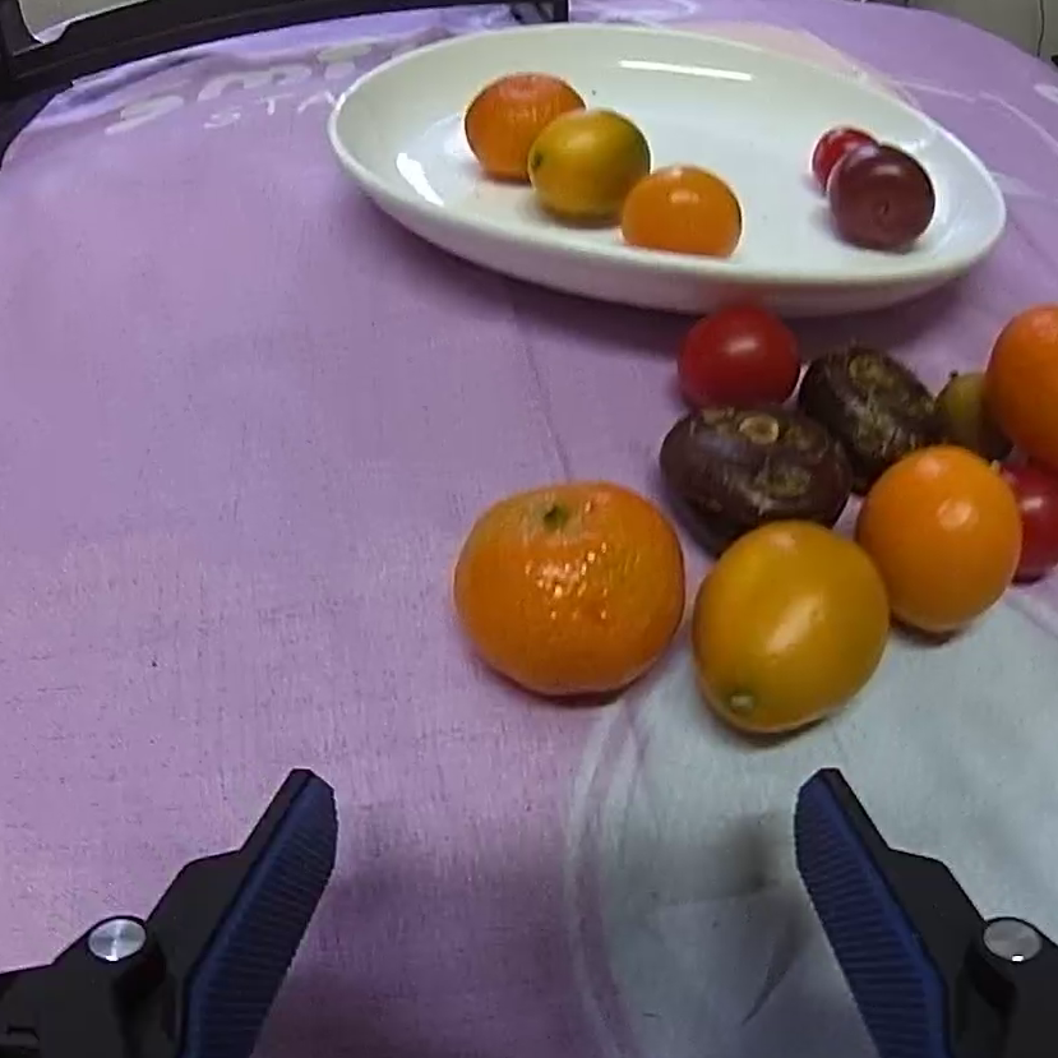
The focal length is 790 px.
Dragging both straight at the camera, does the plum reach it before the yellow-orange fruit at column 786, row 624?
no
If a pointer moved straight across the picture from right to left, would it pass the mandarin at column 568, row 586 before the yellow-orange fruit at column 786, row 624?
no
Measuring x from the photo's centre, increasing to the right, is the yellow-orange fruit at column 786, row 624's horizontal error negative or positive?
positive
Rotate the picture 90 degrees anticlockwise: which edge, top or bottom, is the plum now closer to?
top
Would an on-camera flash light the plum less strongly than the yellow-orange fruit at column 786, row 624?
yes
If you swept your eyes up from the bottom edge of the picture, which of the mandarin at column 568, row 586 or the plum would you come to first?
the mandarin
